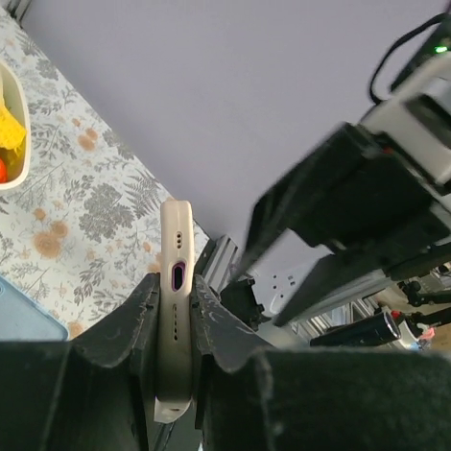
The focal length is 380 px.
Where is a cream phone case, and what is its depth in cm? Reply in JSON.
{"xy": [173, 381], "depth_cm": 11.1}
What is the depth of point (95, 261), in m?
0.63
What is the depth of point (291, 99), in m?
0.76
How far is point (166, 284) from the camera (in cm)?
12.3
